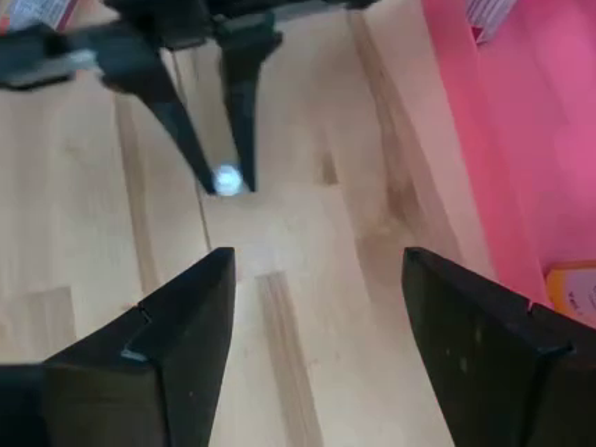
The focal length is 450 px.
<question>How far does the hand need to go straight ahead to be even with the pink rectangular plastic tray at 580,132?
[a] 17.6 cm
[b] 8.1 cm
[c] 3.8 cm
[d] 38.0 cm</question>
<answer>a</answer>
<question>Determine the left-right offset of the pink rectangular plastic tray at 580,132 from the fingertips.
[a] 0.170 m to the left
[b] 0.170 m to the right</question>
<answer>b</answer>
